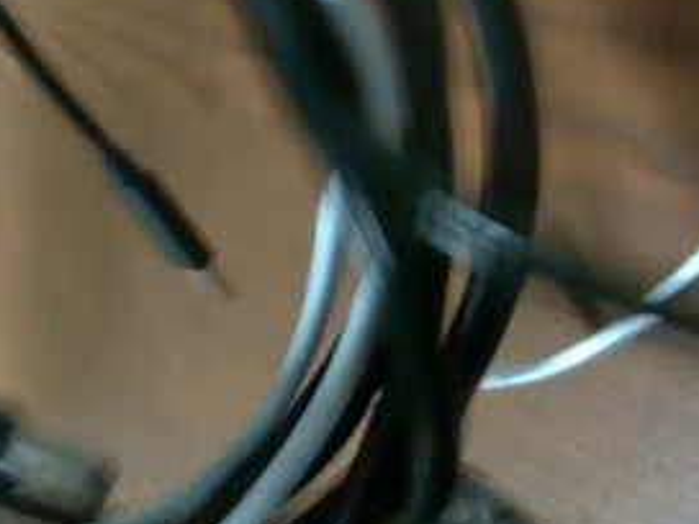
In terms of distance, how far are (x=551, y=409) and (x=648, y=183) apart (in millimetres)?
47

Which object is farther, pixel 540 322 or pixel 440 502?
pixel 540 322

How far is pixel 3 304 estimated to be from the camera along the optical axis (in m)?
0.463

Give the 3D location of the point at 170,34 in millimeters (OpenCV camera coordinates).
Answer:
(-67, -86, 308)

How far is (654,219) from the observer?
16.0 cm

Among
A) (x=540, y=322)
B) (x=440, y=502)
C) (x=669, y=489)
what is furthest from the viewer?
(x=540, y=322)

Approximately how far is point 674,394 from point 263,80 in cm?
15.2

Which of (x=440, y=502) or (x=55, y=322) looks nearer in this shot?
(x=440, y=502)

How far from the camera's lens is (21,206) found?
443 millimetres

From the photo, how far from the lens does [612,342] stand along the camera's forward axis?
165 millimetres

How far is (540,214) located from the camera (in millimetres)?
178

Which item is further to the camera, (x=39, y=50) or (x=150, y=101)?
(x=39, y=50)

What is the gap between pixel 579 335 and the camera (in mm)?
170

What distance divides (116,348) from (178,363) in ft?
0.181

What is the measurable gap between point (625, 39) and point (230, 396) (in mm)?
157

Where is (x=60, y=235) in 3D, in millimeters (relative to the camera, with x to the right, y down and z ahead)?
(-142, -13, 392)

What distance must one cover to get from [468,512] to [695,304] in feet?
0.276

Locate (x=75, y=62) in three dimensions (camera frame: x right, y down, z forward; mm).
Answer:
(-132, -97, 386)

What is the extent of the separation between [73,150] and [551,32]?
26.5cm

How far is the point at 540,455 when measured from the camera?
0.175m

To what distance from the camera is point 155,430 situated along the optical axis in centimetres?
30.4

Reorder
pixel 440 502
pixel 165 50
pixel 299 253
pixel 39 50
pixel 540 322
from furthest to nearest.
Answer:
pixel 39 50
pixel 165 50
pixel 299 253
pixel 540 322
pixel 440 502

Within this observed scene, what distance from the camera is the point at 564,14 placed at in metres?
0.176
